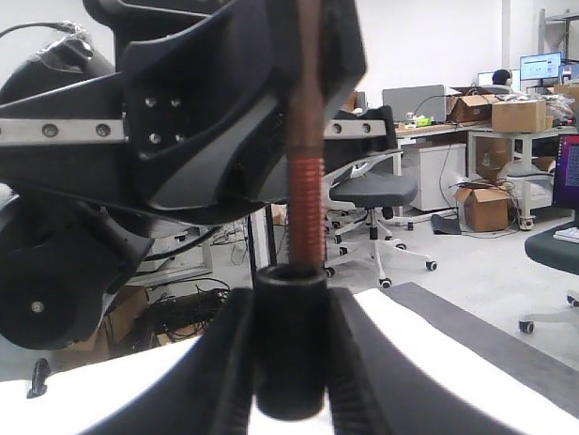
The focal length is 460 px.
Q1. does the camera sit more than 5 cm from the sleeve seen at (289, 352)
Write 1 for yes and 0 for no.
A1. 1

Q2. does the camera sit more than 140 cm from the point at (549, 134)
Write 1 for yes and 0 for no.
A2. 1

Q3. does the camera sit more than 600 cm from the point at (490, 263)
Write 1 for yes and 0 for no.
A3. 0

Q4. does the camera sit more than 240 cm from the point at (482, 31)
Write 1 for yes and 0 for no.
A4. 1

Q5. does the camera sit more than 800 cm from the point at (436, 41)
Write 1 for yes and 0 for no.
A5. 0

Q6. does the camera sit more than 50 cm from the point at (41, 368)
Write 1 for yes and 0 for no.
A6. 1

